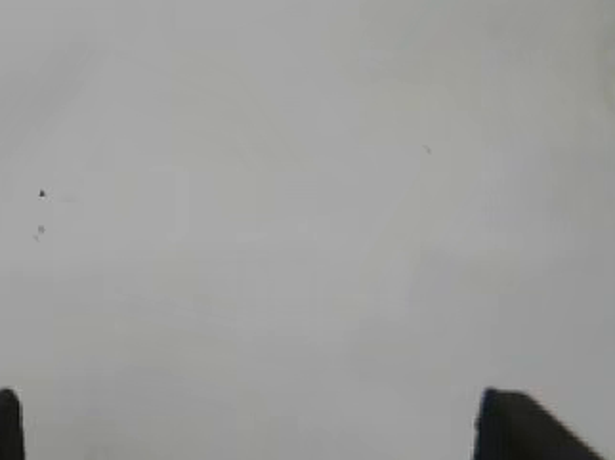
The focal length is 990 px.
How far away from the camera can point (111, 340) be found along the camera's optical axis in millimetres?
384

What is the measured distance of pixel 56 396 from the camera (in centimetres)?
37.0

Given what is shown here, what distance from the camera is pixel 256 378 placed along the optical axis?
1.237 ft

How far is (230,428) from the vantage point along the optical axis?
0.365m

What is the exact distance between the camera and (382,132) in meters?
0.451

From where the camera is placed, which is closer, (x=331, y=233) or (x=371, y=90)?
(x=331, y=233)

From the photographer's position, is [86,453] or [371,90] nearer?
[86,453]

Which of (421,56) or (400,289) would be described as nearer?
(400,289)

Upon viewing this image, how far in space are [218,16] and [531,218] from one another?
0.185 m

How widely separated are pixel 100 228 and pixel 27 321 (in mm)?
52

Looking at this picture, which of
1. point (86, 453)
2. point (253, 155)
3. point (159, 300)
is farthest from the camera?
point (253, 155)

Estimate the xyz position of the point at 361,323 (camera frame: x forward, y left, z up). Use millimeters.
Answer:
(392, -21, -37)

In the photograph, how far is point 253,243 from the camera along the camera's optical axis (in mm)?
413

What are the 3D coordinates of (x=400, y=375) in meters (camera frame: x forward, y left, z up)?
(0.379, -0.035, -0.056)

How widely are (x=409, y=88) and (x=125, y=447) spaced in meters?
0.215

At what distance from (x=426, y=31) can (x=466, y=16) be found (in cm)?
2.3

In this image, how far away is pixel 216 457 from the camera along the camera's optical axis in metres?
0.358

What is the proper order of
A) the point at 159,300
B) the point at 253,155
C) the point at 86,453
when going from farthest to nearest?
the point at 253,155
the point at 159,300
the point at 86,453

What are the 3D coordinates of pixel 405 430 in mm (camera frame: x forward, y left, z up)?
(366, -36, -74)

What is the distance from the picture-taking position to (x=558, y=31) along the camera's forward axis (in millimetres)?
491

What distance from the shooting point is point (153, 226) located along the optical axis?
0.417 metres

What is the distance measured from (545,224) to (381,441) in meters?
0.124
